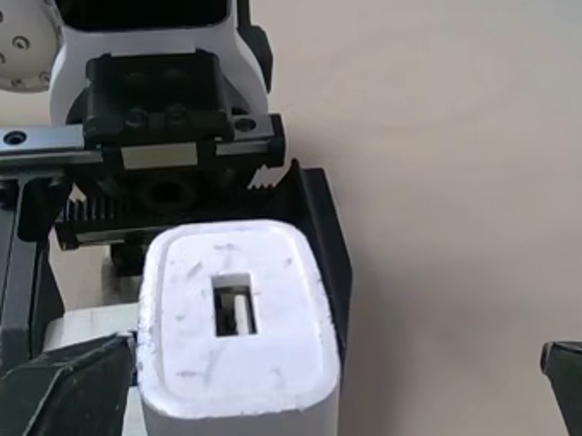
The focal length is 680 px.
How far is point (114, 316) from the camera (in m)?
0.150
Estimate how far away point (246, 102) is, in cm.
20.1
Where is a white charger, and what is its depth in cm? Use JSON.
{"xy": [239, 414], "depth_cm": 7.9}
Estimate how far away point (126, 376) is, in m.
0.107
